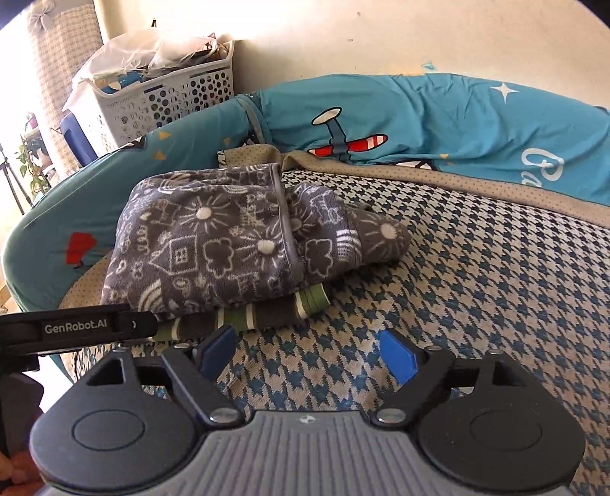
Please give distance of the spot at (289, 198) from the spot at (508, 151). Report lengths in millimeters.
around 349mm
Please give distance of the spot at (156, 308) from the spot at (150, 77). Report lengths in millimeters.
around 507mm
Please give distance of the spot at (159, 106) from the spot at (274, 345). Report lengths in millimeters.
around 541mm
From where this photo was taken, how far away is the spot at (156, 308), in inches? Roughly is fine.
around 9in
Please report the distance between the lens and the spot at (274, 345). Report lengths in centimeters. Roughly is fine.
around 25cm
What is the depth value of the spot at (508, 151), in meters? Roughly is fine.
around 0.33m
